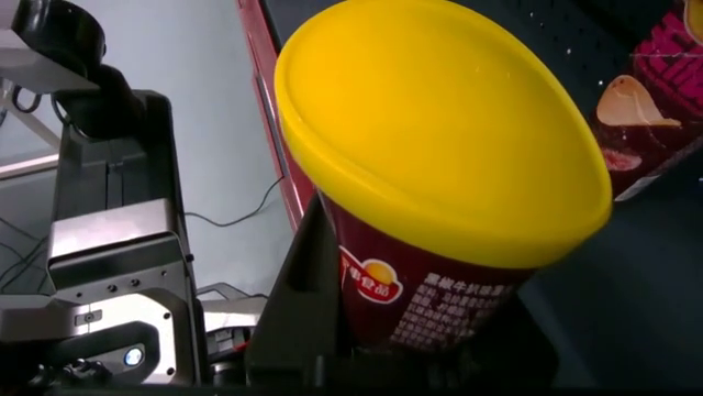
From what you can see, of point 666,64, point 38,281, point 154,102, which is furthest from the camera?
point 38,281

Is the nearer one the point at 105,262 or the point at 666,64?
the point at 666,64

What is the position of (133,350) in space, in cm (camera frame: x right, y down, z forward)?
(-24.2, 17.0, 40.3)

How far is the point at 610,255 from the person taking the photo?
0.265 meters

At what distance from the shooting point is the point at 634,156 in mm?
233

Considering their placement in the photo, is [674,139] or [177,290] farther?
[177,290]

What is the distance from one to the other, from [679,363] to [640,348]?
2.2 centimetres

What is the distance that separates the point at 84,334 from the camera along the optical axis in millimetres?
386

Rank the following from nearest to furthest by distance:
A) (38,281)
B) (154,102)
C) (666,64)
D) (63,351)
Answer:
(666,64) → (63,351) → (154,102) → (38,281)

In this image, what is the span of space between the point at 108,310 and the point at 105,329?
21 millimetres

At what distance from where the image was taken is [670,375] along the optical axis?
23.0 centimetres

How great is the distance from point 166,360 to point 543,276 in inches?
14.92

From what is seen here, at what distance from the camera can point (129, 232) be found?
443 millimetres

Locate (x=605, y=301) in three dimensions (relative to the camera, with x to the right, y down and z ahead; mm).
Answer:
(180, 73, 251)

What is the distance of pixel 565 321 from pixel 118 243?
1.535 ft

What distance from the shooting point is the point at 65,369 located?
0.370m

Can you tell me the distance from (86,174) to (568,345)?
22.54 inches

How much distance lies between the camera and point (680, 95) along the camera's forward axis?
0.200 meters

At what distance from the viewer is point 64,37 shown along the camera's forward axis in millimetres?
383

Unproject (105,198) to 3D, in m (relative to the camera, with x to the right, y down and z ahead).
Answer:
(-0.317, 0.000, 0.467)

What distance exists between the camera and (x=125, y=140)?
1.675 feet

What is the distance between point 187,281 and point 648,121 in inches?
18.71
